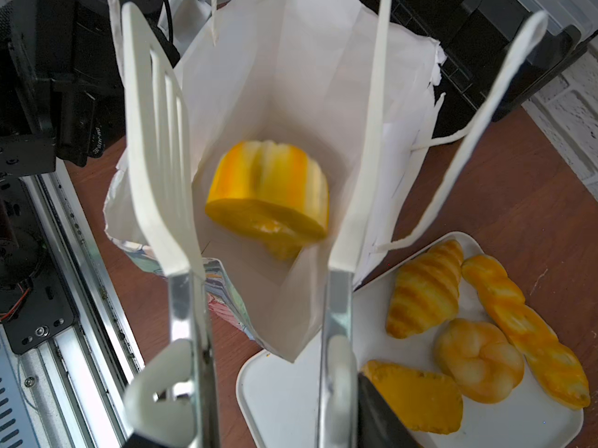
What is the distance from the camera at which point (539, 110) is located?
1.812ft

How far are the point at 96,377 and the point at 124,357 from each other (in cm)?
3.4

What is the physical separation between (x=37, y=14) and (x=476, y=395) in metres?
0.507

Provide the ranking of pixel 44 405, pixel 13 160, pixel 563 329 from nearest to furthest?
pixel 13 160 < pixel 44 405 < pixel 563 329

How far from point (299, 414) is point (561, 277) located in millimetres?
420

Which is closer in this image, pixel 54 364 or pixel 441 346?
pixel 54 364

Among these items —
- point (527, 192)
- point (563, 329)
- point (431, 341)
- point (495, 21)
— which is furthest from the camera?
point (527, 192)

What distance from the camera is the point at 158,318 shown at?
36.5cm

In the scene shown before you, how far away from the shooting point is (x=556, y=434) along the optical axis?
0.425 metres

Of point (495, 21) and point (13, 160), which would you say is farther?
point (495, 21)

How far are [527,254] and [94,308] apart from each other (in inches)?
23.49

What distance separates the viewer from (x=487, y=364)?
393mm

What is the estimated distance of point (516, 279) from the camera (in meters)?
0.476

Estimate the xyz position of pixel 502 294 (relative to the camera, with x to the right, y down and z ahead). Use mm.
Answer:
(254, 83, 421)

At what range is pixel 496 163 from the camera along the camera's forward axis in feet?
1.716

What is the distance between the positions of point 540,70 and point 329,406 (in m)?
0.441

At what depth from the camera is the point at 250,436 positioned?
0.353 meters

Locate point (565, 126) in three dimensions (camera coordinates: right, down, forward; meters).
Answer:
(0.421, -0.145, 0.536)

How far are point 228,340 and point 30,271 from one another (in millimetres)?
240

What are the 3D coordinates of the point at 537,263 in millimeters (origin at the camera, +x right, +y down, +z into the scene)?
(343, 53, 489)

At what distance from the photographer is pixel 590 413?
0.445 metres

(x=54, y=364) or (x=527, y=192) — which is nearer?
(x=54, y=364)

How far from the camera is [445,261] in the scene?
416 mm
